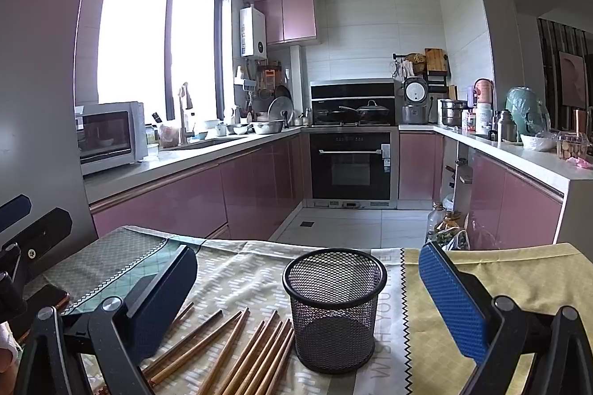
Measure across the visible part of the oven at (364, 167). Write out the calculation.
Physical span ≈ 81.8 cm
Edges: (311, 166), (398, 168)
Span in pixels = √((398 - 311)² + (168 - 166)²) = 87 px
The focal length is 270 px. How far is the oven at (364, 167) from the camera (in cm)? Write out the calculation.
Depth = focal length × physical span / span in pixels = 270 × 81.8 / 87 = 253.9 cm
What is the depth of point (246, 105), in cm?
257.2
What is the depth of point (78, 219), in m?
0.474
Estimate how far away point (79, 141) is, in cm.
71.0
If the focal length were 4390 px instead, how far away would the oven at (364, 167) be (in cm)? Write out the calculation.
Depth = focal length × physical span / span in pixels = 4390 × 81.8 / 87 = 4127.6 cm
